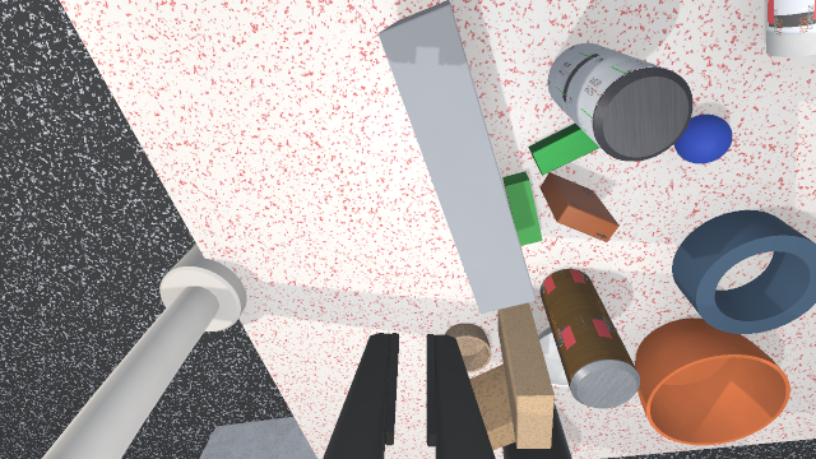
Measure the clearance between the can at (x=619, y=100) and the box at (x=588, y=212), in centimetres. 5.7 centimeters
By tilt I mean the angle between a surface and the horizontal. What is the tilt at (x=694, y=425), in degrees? 84°
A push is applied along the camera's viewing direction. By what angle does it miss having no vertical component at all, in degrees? 61°
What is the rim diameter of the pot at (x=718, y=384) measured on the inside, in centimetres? 12.2 centimeters
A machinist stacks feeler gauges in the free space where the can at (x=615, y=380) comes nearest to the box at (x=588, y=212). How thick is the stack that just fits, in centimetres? 6.9 centimeters
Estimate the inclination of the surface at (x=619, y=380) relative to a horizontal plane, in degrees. 0°
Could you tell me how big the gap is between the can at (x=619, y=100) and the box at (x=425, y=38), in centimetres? 5.7 centimeters
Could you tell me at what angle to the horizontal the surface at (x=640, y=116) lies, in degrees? 0°
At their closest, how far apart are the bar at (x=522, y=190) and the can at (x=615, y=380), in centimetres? 5.0 centimeters
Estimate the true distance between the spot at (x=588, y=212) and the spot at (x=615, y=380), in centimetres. 13.2 centimeters
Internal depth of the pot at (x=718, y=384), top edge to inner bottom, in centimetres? 6.5 centimeters
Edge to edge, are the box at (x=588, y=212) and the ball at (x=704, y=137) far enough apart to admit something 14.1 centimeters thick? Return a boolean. false
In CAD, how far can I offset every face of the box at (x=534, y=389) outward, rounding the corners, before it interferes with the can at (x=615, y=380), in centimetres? 1.6 centimeters
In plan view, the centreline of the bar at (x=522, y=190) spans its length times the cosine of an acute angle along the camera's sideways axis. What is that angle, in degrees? 72°
